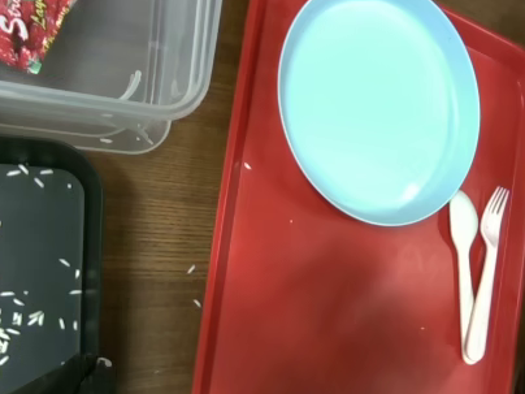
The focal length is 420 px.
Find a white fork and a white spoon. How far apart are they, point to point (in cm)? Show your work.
White fork: at (494, 210), depth ~ 38.8 cm
White spoon: at (463, 211), depth ~ 36.9 cm
Gap across the image ~ 3.6 cm
Depth gap = 38.8 - 36.9 = 1.9 cm
Straight-line distance = sqrt(gap across the image**2 + depth gap**2) = sqrt(3.6**2 + 1.9**2) = 4.1 cm
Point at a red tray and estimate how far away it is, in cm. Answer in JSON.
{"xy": [330, 343], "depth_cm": 32.1}
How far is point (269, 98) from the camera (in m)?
0.292
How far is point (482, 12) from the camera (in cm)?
38.6
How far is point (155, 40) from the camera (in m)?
0.257
